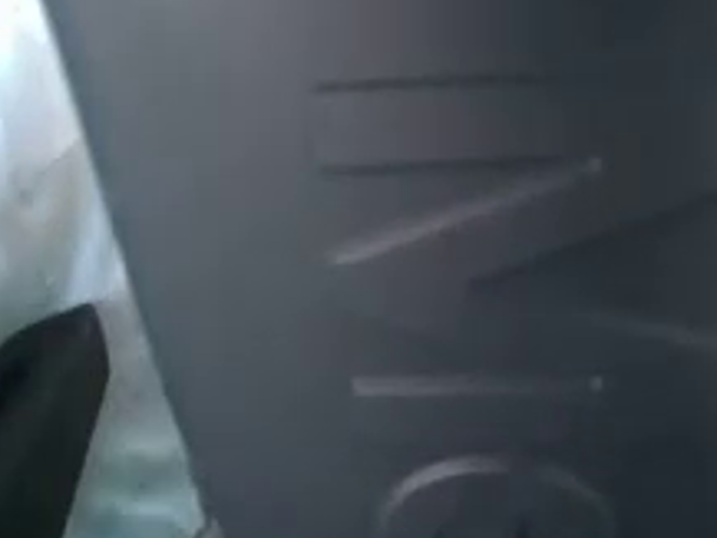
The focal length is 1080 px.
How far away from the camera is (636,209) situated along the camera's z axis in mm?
48

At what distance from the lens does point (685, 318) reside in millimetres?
50

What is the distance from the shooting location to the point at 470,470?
0.057 metres

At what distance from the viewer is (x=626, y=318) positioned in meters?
0.051

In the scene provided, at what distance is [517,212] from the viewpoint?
5.0 centimetres

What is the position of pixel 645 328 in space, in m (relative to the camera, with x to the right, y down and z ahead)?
(0.014, 0.003, 0.051)

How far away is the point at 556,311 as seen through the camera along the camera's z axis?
0.051 m

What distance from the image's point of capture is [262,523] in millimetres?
62

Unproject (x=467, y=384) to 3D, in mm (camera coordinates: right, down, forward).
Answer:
(6, 6, 54)

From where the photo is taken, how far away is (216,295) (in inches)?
2.18

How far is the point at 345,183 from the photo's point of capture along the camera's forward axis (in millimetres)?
52

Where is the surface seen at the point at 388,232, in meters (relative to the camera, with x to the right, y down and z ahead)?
(0.002, -0.002, 0.051)

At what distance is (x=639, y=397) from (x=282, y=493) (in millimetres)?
20
